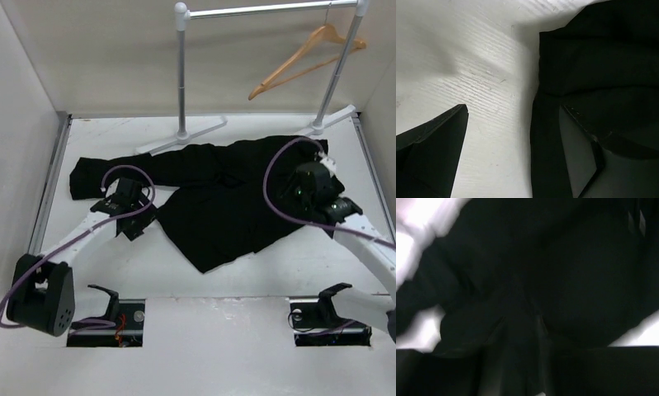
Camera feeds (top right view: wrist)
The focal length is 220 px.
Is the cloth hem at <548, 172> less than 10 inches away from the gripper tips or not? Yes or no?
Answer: Yes
